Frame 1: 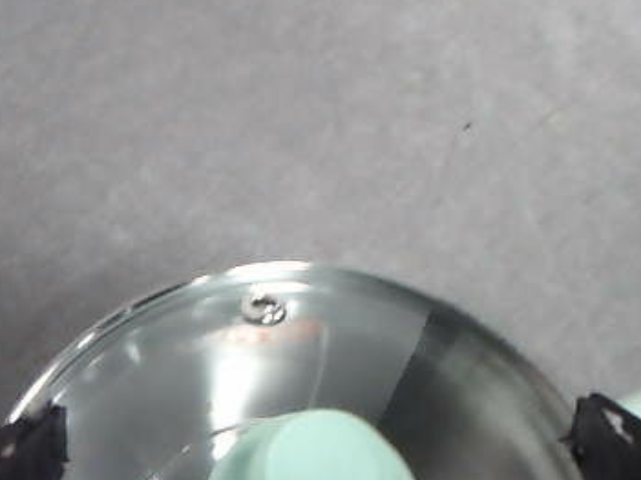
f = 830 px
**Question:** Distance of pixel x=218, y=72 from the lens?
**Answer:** approximately 50.0 cm

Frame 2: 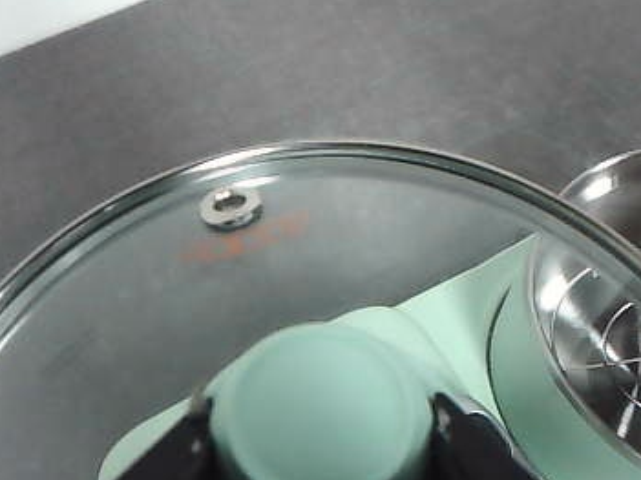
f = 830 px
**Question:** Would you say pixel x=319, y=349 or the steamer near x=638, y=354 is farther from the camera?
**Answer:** the steamer near x=638, y=354

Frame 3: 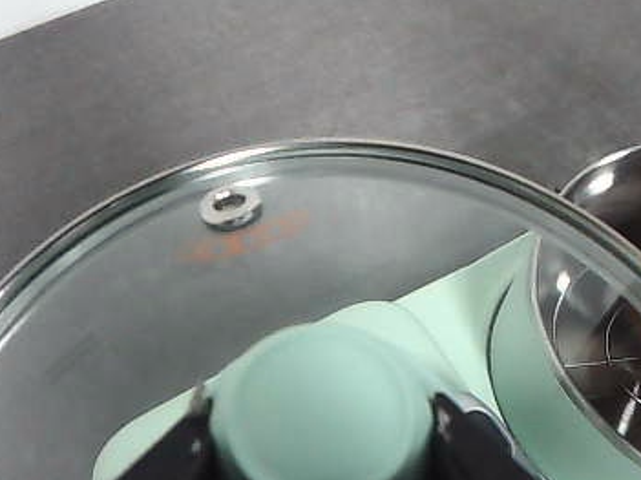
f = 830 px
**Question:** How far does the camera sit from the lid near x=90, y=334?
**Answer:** approximately 17.4 cm

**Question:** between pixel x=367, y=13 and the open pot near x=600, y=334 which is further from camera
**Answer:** pixel x=367, y=13

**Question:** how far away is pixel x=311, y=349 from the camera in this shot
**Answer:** approximately 11.6 cm

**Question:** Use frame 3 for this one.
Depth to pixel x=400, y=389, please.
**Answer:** approximately 11.3 cm

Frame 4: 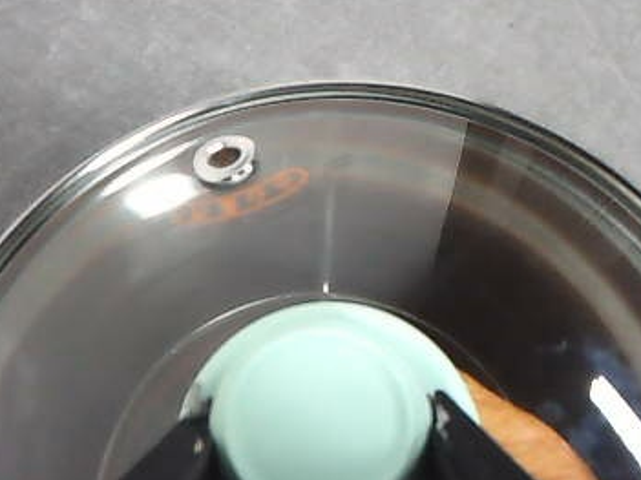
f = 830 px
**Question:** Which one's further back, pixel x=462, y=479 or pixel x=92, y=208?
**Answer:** pixel x=92, y=208

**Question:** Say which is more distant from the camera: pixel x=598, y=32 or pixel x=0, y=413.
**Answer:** pixel x=598, y=32

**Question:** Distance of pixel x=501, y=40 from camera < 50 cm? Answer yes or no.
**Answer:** yes

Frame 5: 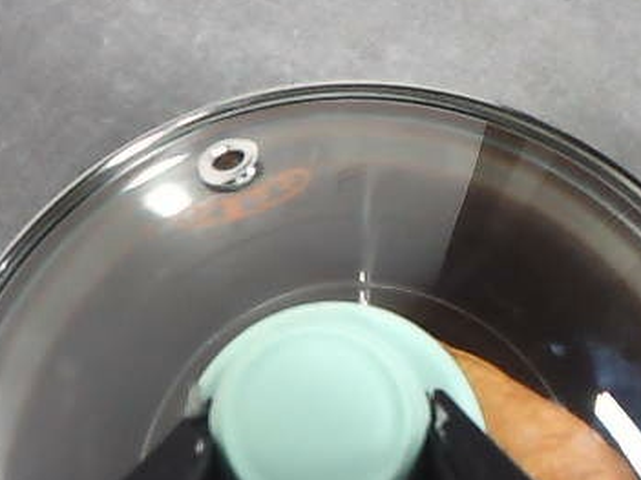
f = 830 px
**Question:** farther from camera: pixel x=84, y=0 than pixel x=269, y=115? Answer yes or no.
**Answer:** yes

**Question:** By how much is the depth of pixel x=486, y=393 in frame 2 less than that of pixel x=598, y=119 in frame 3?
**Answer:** 14.4 cm

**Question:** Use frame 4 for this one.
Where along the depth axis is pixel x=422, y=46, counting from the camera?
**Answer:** approximately 36.1 cm

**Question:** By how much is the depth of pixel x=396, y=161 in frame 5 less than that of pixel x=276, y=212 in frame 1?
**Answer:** 26.1 cm

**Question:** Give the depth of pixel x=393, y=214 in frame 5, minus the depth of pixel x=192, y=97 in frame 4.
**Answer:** -16.9 cm

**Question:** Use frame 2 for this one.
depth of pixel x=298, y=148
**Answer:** approximately 18.6 cm

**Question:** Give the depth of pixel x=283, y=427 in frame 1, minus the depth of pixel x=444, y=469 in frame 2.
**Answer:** 7.4 cm

